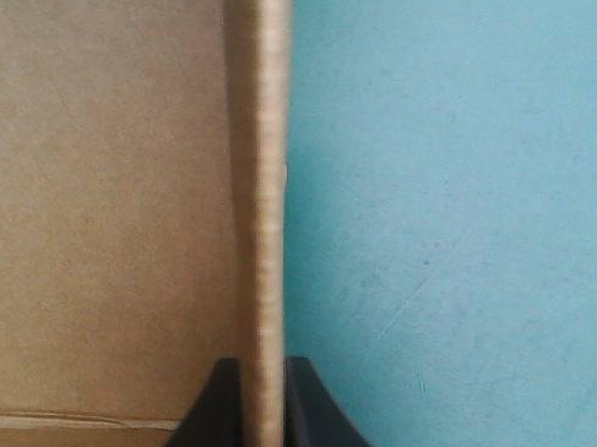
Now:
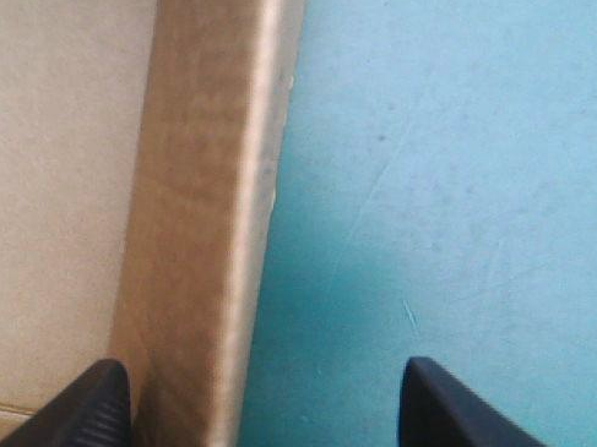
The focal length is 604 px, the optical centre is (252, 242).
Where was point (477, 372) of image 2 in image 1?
[461, 441]
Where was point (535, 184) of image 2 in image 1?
[525, 318]
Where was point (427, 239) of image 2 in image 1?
[444, 337]
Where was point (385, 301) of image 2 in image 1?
[406, 372]
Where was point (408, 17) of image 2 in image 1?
[459, 193]
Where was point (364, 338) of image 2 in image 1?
[386, 394]
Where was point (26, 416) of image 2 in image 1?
[147, 386]
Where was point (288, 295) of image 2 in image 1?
[341, 351]
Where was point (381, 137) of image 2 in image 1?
[426, 262]
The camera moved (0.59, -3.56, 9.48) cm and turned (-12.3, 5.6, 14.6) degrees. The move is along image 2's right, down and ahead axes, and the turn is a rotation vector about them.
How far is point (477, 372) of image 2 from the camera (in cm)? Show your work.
Match in image 1: (461, 441)
Lens distortion: small
Corrected for the turn = (461, 441) rotated by (12.3, -5.6, -14.6) degrees = (415, 255)
Shift in y = 255 − 372 = -117 px
Pixels from centre = 255 − 242 = 13 px
Depth = (focal length × move down − pixels from centre × move ahead) ÷ shift = (604 × (-3.56) − 13 × 9.48) ÷ (-117) = (-2150.24 − 123.24) ÷ (-117) = -2273.48 ÷ (-117) = 19.4 cm
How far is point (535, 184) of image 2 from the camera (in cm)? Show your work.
Match in image 1: (525, 318)
Lens distortion: small
Corrected for the turn = (525, 318) rotated by (12.3, -5.6, -14.6) degrees = (453, 127)
Shift in x = 453 − 535 = -82 px
Pixels from centre = 453 − 252 = 201 px
Depth = (focal length × move right − pixels from centre × move ahead) ÷ shift = (604 × 0.59 − 201 × 9.48) ÷ (-82) = (356.36 − 1905.48) ÷ (-82) = -1549.12 ÷ (-82) = 18.9 cm
